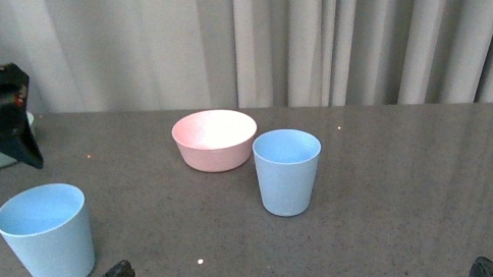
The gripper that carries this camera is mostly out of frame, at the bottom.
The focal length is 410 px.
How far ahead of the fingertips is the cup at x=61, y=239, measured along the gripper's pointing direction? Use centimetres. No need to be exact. The cup at x=61, y=239 is 21 centimetres ahead.
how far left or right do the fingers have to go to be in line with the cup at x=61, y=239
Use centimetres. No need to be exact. 19 centimetres to the left, approximately.
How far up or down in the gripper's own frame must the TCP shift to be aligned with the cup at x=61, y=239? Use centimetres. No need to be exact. Move 16 centimetres down.
